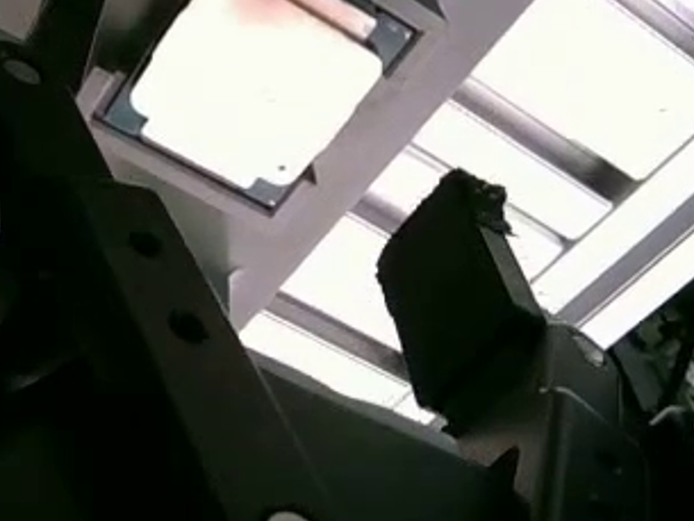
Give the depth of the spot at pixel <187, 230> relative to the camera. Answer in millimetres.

About 226mm.

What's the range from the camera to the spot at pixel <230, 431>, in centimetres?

About 7.1cm.

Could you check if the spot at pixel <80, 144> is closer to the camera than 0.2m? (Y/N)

Y.

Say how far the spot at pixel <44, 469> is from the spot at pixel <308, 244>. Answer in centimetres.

About 16.7cm.

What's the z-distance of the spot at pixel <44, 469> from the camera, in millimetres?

About 68mm.

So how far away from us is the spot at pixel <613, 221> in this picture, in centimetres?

About 25.1cm.

